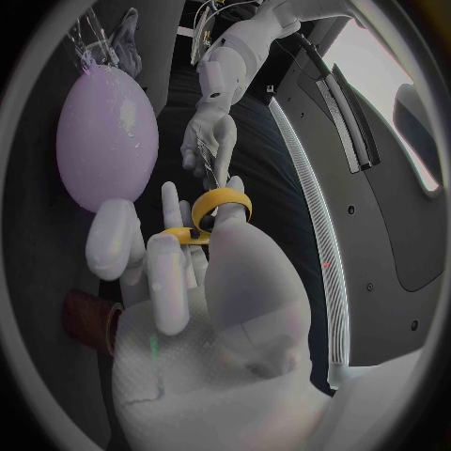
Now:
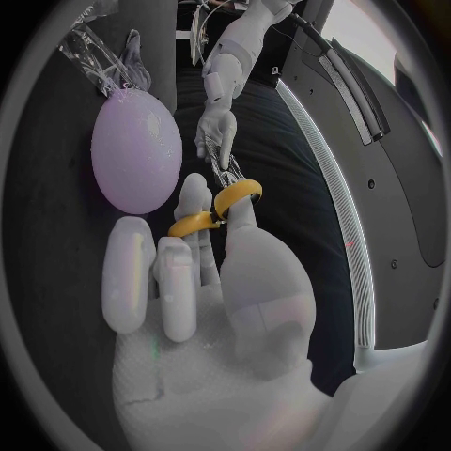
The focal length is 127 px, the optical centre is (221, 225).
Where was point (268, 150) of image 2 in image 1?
[253, 164]
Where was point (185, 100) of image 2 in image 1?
[177, 98]
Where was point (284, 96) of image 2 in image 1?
[275, 115]
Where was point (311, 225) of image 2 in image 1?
[289, 243]
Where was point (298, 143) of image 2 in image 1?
[283, 162]
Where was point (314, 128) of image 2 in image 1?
[300, 150]
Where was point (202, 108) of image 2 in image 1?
[193, 110]
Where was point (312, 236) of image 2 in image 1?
[289, 254]
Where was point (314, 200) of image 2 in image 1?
[293, 219]
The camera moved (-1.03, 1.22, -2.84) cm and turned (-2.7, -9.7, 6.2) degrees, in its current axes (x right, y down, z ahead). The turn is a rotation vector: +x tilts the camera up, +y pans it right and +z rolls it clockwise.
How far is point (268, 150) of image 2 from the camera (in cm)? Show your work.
Match in image 1: (253, 164)
Lens distortion: too large to triangulate
Depth ≈ 112.9 cm
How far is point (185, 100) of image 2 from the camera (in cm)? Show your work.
Match in image 1: (177, 98)
Lens distortion: too large to triangulate
Depth ≈ 122.1 cm
